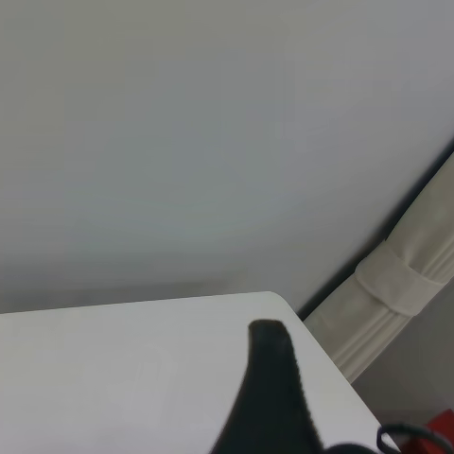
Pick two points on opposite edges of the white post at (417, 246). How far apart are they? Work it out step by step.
True size ≈ 14.8 cm
Edge pixels: (394, 226), (452, 277)
Size in pixels = √((452 - 394)² + (277 - 226)²) = 77 px
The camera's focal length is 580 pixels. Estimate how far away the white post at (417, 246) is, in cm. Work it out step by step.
Depth = focal length × true size / size in pixels = 580 × 14.8 / 77 = 111.5 cm
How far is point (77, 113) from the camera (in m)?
0.582
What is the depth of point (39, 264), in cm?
73.1
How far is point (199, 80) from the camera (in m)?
0.628
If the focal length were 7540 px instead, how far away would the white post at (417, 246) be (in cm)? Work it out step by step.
Depth = focal length × true size / size in pixels = 7540 × 14.8 / 77 = 1449.2 cm
